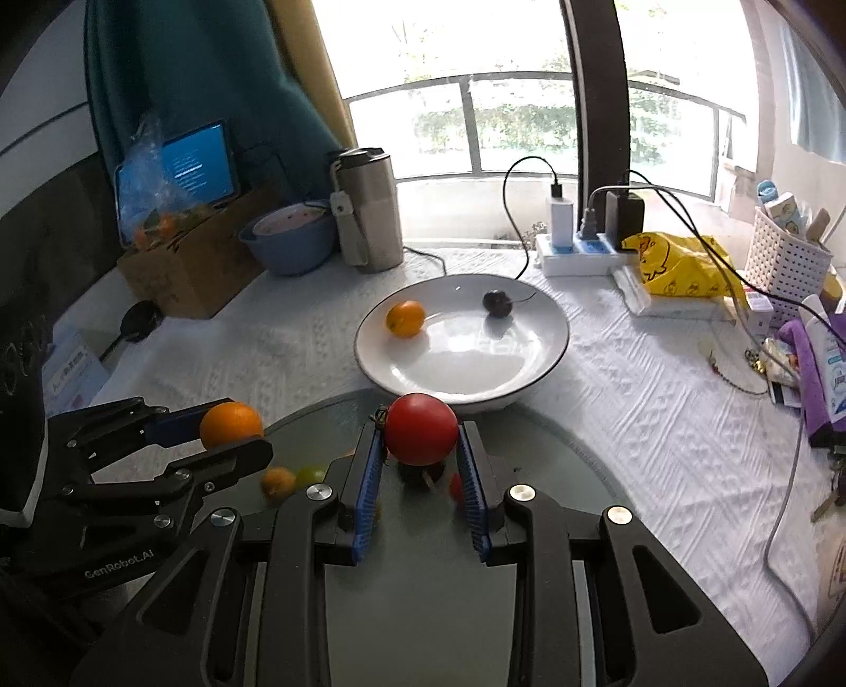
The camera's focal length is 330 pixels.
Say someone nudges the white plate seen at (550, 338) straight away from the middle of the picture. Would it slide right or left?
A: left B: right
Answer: B
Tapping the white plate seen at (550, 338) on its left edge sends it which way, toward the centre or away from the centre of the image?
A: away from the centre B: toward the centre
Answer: A
